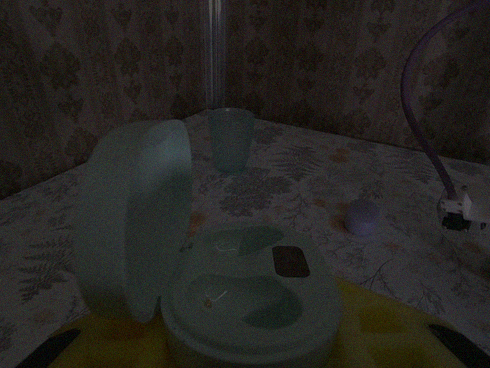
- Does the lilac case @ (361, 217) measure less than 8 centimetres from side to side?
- Yep
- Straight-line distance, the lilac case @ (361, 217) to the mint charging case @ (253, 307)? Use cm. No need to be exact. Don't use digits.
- Thirty-five centimetres
